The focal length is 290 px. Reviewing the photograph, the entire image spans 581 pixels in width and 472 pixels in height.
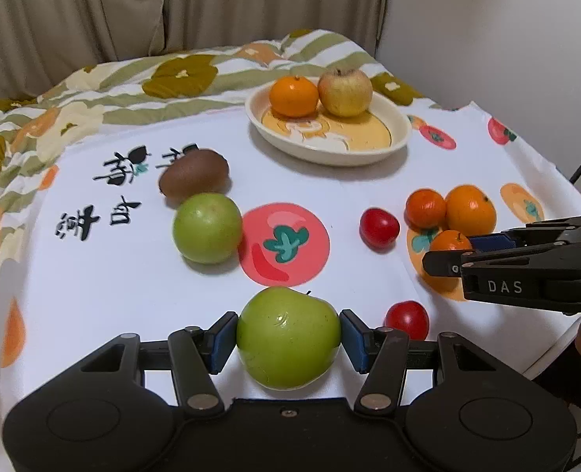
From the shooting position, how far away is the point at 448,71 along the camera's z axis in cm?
89.0

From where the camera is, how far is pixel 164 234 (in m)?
0.233

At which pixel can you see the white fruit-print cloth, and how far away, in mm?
[136, 285], 201 mm

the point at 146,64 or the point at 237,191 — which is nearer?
the point at 237,191

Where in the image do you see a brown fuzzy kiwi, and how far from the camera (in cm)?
[194,173], 23.9 cm

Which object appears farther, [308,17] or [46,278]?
[308,17]

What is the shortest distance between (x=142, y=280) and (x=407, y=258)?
0.217 meters

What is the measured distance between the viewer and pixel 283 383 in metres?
0.122

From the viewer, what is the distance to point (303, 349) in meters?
0.119

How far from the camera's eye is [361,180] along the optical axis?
11.52 inches

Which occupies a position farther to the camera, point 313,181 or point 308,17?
point 308,17

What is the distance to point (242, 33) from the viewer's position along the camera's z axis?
1101mm

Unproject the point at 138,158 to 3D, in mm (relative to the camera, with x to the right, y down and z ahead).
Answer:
(-173, -90, 295)

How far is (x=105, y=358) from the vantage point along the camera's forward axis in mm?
78

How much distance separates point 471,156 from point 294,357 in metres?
0.393

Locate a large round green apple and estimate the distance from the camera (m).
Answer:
[288,337], 0.120 m

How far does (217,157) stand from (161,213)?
2.84 inches

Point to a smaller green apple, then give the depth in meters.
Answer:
(207, 228), 0.190 meters

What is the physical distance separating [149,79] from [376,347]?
41.40 inches

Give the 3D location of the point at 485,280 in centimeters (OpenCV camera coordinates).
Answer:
(9.8, 2.1, 12.2)

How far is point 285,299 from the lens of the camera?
13.1 centimetres
